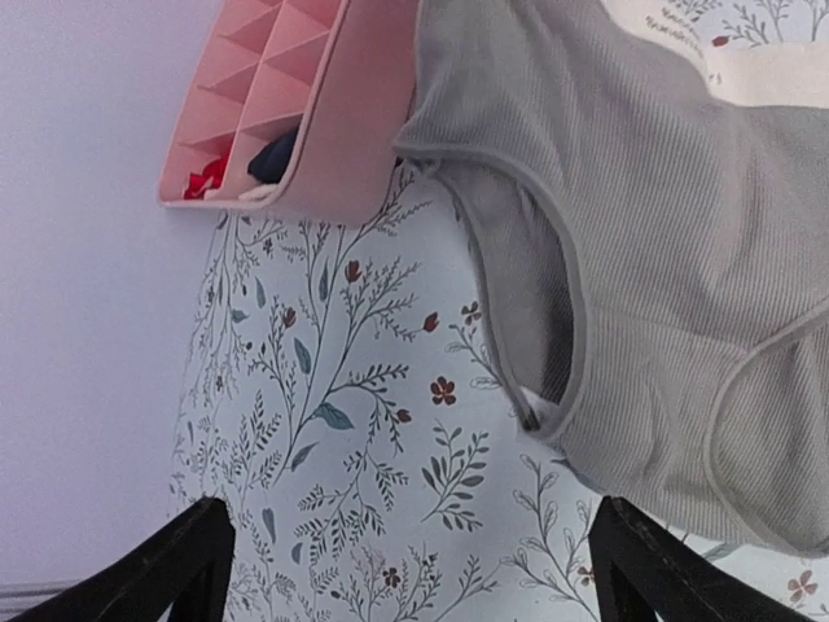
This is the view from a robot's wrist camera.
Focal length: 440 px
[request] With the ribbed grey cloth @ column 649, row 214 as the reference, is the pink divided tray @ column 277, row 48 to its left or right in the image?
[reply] left
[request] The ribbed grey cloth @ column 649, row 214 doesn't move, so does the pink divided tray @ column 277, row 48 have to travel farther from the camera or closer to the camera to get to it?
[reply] closer
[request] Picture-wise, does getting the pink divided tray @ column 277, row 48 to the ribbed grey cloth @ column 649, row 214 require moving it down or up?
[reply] down
